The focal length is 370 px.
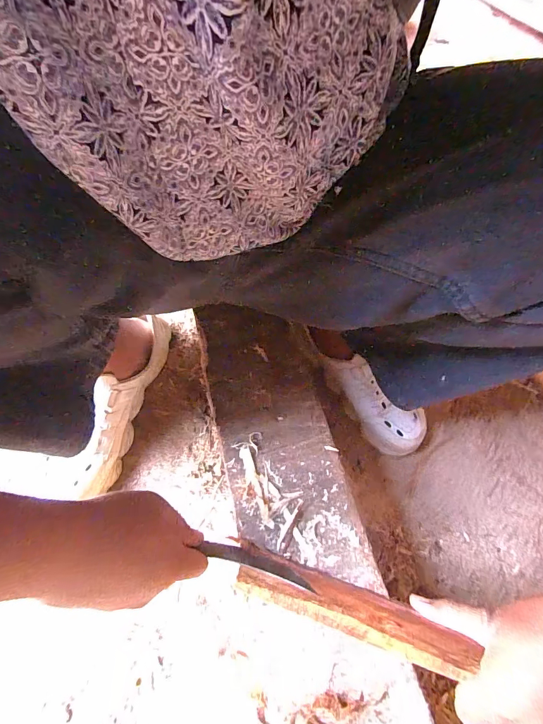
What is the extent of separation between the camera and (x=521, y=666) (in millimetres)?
257

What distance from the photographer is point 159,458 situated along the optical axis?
49.6 centimetres

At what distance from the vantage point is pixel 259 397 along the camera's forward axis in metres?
0.414

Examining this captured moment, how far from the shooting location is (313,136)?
0.664 feet

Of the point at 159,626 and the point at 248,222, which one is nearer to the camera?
the point at 248,222

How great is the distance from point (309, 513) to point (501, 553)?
330 millimetres

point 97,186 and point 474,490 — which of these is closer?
point 97,186

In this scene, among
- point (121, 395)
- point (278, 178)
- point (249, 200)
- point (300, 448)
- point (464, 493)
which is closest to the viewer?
point (278, 178)

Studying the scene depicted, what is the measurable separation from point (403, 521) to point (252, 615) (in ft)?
0.776

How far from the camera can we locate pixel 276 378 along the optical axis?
424mm

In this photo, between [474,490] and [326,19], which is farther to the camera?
[474,490]

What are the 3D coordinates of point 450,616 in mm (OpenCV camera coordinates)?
(144, 204, 296)

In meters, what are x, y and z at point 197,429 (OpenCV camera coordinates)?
(-0.103, 0.094, 0.515)

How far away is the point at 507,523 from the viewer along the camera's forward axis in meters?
0.520

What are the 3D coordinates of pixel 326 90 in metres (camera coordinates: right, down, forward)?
(0.028, -0.140, 0.190)

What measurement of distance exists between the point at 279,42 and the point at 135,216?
0.359ft

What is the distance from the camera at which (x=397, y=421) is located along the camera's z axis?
1.726ft

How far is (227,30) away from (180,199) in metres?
0.096

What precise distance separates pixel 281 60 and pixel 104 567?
12.77 inches

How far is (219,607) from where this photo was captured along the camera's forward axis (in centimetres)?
40.7

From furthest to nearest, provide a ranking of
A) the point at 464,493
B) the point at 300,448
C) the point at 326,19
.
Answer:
the point at 464,493 → the point at 300,448 → the point at 326,19

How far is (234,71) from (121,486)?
0.460 meters

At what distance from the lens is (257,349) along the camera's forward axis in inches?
17.41
